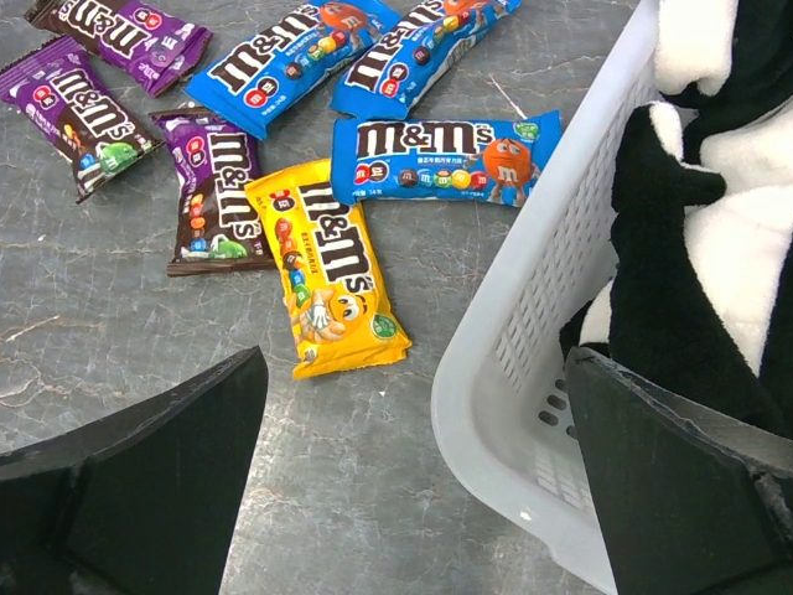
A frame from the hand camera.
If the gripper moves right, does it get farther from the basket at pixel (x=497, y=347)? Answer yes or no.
no
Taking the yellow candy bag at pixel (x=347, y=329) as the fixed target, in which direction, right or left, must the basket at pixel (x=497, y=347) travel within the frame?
left
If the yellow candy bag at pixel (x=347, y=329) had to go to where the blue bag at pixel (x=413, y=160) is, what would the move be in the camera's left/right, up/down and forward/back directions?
3.4 centimeters right, 9.5 centimeters up and 2.6 centimeters forward
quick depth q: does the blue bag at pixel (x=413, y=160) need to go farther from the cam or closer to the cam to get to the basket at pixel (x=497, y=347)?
closer
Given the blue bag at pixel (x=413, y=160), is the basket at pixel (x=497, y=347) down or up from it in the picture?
down
